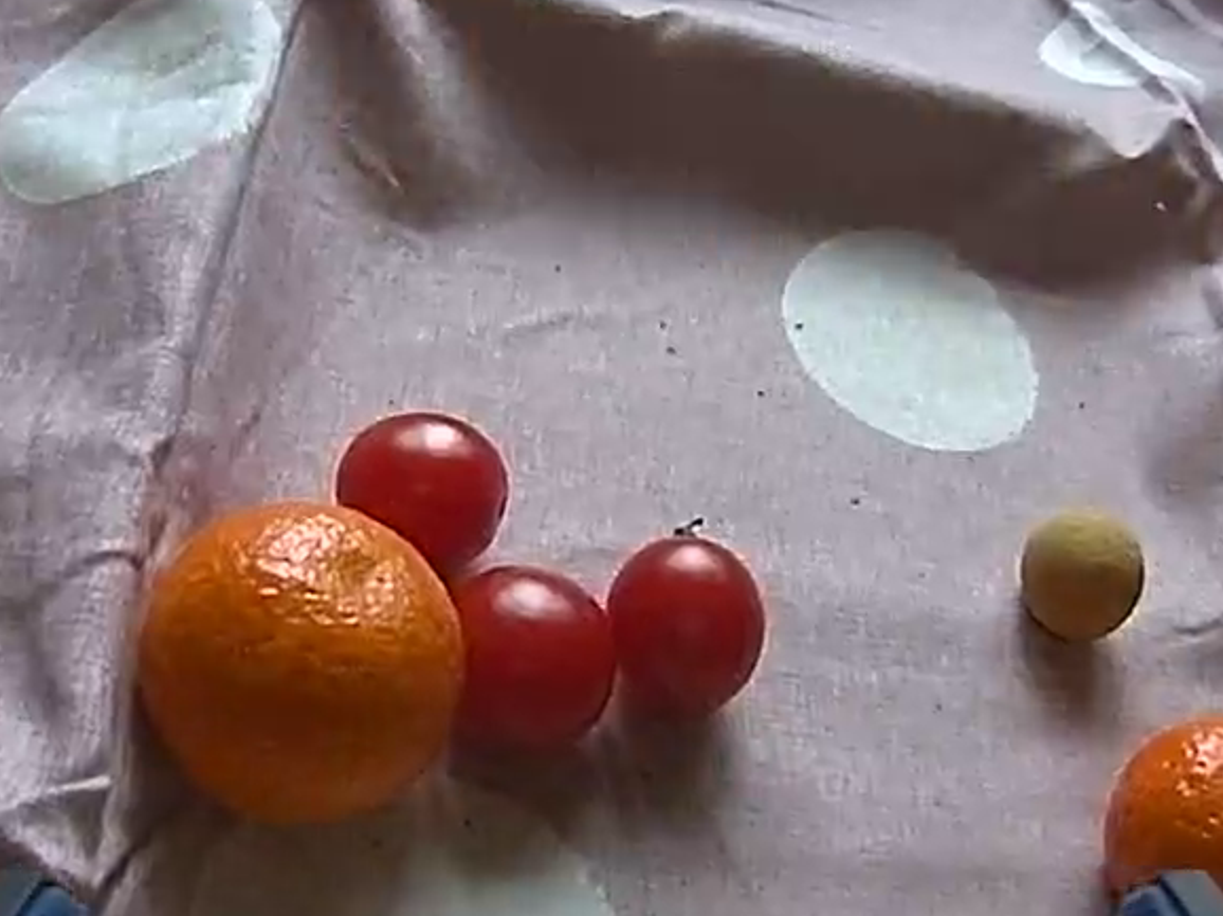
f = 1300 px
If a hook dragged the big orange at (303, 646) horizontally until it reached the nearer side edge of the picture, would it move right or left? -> left
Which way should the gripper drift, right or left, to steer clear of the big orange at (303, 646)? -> right
